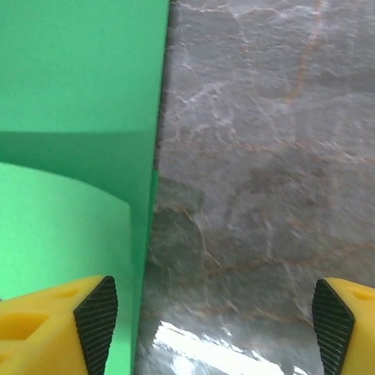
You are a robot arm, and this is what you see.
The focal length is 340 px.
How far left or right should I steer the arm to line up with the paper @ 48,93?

2.7 in to the left

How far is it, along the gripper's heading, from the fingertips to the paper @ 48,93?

2.6 in

